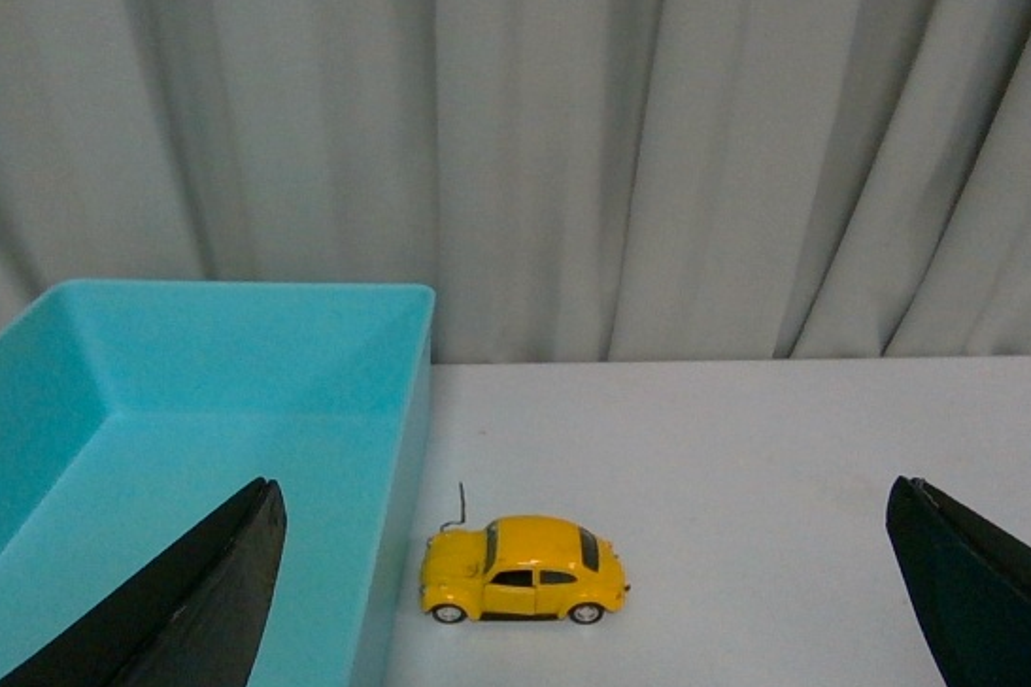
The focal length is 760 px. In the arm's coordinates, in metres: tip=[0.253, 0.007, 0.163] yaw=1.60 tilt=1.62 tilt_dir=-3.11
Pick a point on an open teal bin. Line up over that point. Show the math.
Open teal bin: pixel (397, 469)
Going straight down, the gripper lands: below the picture
Gap right in the picture ≈ -0.054 m
Gap up in the picture ≈ 0.185 m
Picture right, in the arm's axes = (cos(yaw), sin(yaw)) = (cos(1.60), sin(1.60)) = (-0.029, 1.000)
Picture up, in the arm's axes = (-sin(yaw), cos(yaw)) = (-1.000, -0.029)
Move = gap right × picture right + gap up × picture up = -0.054 × (-0.029, 1.000) + 0.185 × (-1.000, -0.029) = (-0.183, -0.059) m
Goal = tip + move = (0.253, 0.007) + (-0.183, -0.059) = (0.070, -0.052) m
Distance to move = √((-0.183)² + (-0.059)²) = 0.192 m
Lined up already (within 0.02 m)? 0.192 ≥ 0.02, so no
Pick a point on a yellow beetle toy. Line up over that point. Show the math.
Yellow beetle toy: pixel (523, 565)
Going straight down, the gripper lands: below the picture
Gap right in the picture ≈ 0.004 m
Gap up in the picture ≈ 0.189 m
Picture right, in the arm's axes = (cos(yaw), sin(yaw)) = (cos(1.60), sin(1.60)) = (-0.029, 1.000)
Picture up, in the arm's axes = (-sin(yaw), cos(yaw)) = (-1.000, -0.029)
Move = gap right × picture right + gap up × picture up = 0.004 × (-0.029, 1.000) + 0.189 × (-1.000, -0.029) = (-0.189, -0.001) m
Goal = tip + move = (0.253, 0.007) + (-0.189, -0.001) = (0.064, 0.006) m
Distance to move = √((-0.189)² + (-0.001)²) = 0.189 m
Lined up already (within 0.02 m)? 0.189 ≥ 0.02, so no
